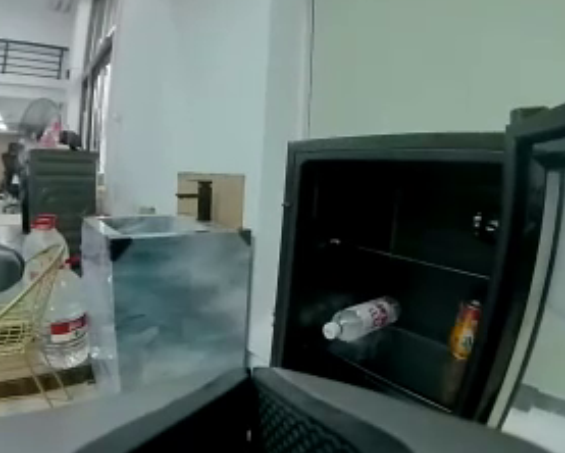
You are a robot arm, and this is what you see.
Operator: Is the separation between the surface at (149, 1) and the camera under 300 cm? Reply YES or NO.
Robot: YES
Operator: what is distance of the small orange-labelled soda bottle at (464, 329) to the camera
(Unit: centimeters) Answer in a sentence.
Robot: The distance between the lens and the small orange-labelled soda bottle at (464, 329) is 55.5 cm.
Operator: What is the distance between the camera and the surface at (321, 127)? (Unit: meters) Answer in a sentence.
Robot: The estimated depth of the surface at (321, 127) from the camera is 1.164 m.
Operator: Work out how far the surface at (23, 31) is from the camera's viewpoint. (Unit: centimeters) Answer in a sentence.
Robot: The camera is separated from the surface at (23, 31) by 353.3 cm.
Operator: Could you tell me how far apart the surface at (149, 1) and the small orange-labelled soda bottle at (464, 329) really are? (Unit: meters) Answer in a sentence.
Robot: The 3D distance between the surface at (149, 1) and the small orange-labelled soda bottle at (464, 329) comes to 2.591 m.
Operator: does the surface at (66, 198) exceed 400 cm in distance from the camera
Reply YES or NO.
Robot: NO
